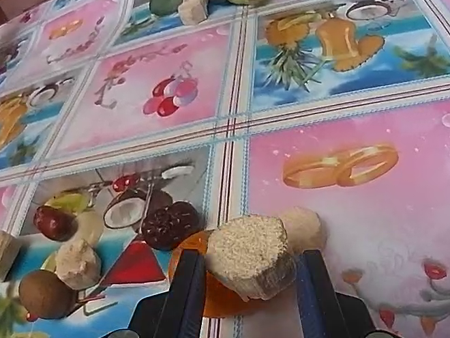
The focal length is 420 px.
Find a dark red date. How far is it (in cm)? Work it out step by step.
Position in the image: (169, 225)
Edges: (146, 241), (194, 207)
Size in the image = sqrt((194 - 146)**2 + (241 - 207)**2) = 59 px
Real size ~ 2.7 cm
Depth = focal length * real size / size in the image = 420 * 2.7 / 59 = 19.2 cm
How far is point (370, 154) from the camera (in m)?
0.193
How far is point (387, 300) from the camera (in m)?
0.141
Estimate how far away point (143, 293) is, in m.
0.174
